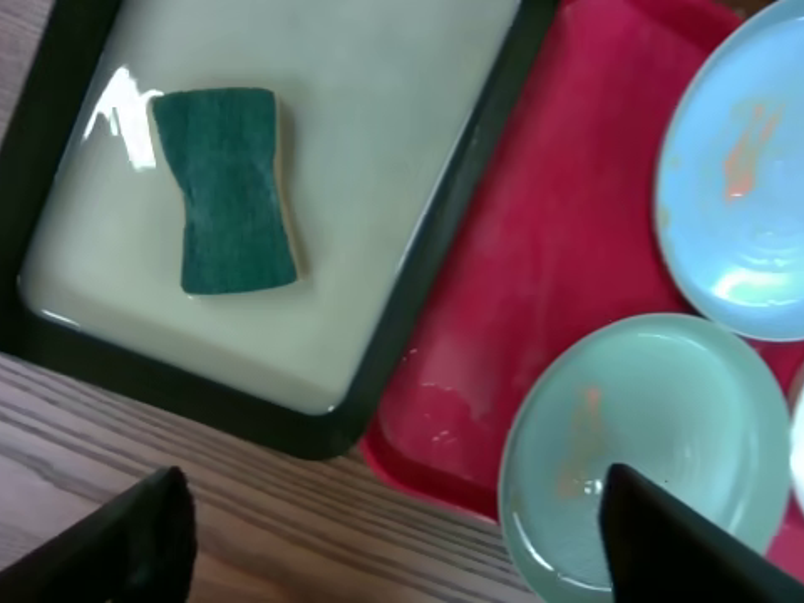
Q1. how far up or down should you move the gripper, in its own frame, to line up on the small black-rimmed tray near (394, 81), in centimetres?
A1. 5.2cm up

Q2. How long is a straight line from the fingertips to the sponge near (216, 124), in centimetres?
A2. 19.6cm

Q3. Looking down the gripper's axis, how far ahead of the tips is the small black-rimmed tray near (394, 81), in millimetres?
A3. 221mm

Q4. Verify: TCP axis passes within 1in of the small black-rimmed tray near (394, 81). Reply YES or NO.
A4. NO

